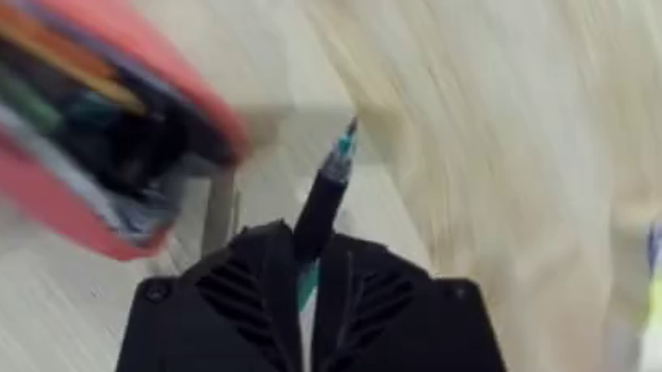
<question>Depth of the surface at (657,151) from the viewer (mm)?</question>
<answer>383 millimetres.</answer>
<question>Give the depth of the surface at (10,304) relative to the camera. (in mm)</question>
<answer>282 millimetres.</answer>
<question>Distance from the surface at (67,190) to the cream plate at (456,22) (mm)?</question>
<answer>There isn't a cream plate in this view.</answer>
